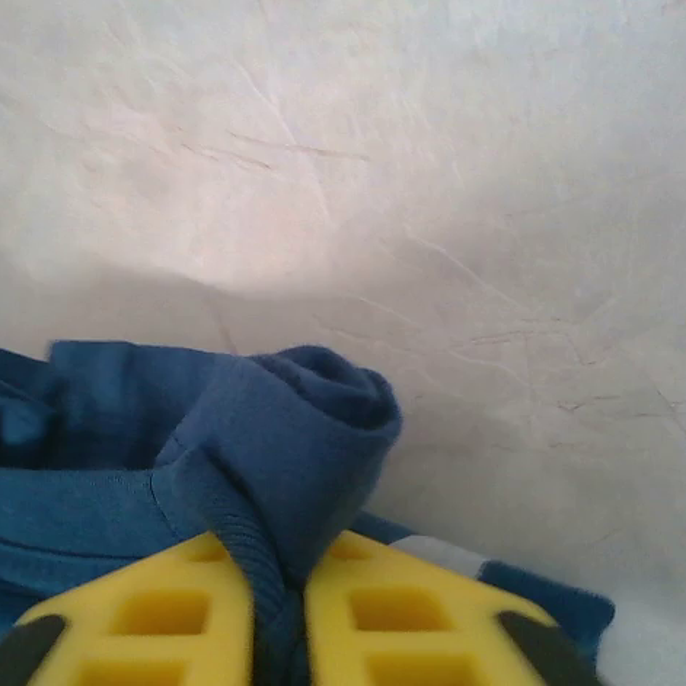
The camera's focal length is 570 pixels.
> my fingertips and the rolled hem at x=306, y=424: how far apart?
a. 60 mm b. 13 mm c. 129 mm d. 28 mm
d
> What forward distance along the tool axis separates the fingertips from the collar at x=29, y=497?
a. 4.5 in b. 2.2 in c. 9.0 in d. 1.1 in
d
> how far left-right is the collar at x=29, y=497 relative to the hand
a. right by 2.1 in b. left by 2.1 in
b
